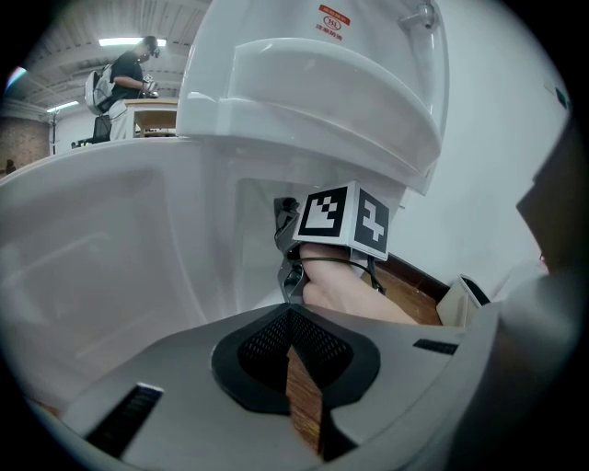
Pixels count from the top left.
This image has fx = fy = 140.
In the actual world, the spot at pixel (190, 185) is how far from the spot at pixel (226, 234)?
Going straight from the spot at pixel (190, 185) to the spot at pixel (226, 234) covers 6.6 centimeters.

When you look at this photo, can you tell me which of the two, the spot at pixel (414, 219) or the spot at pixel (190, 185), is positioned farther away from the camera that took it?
Of the two, the spot at pixel (414, 219) and the spot at pixel (190, 185), the farther is the spot at pixel (414, 219).

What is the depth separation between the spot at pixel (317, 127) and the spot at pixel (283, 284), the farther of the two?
Taking the spot at pixel (317, 127) as the reference, the spot at pixel (283, 284) is farther away by 11.7 centimeters.

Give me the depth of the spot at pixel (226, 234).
Looking through the camera, the spot at pixel (226, 234) is about 14.0 centimeters away.

